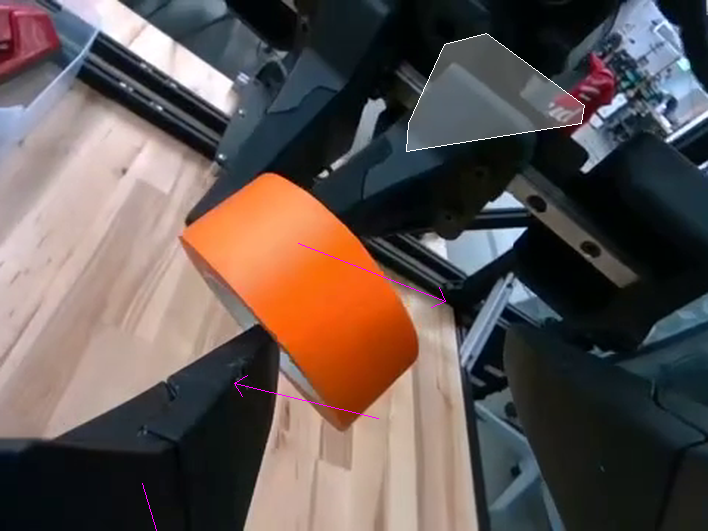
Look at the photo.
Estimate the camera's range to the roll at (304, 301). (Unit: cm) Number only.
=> 9.2
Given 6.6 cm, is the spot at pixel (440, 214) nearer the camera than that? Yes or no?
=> no
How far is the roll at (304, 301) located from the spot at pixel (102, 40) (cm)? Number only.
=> 59.8
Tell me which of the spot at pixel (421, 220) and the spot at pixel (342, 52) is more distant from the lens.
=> spot at pixel (421, 220)
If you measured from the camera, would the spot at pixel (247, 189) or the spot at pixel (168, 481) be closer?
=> spot at pixel (168, 481)
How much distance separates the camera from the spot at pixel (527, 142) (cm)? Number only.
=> 12.3
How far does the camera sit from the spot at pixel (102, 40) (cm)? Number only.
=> 54.7
